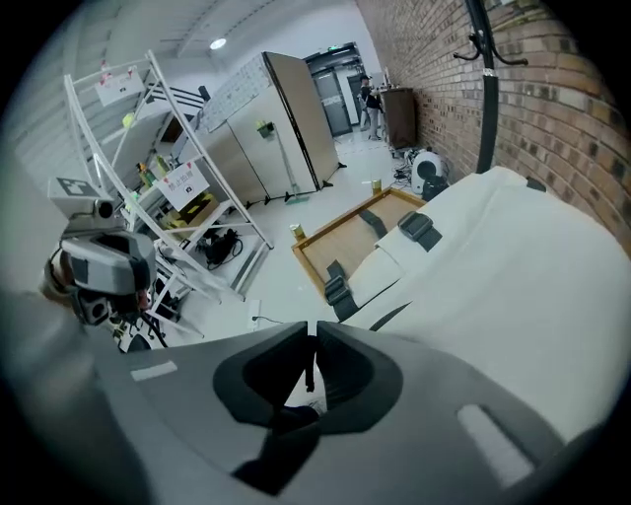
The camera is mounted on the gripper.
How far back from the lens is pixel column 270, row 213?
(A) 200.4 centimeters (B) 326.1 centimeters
(A) 200.4 centimeters

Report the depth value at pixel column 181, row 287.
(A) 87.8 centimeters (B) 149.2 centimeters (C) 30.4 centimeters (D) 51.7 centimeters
(B) 149.2 centimeters

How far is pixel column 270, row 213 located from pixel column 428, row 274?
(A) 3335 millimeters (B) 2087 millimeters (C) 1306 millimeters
(B) 2087 millimeters

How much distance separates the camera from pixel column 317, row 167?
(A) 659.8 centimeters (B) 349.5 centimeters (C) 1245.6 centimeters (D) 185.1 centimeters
(D) 185.1 centimeters

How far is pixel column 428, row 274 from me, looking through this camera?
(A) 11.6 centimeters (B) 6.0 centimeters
(A) 11.6 centimeters

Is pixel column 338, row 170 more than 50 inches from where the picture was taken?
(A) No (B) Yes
(B) Yes

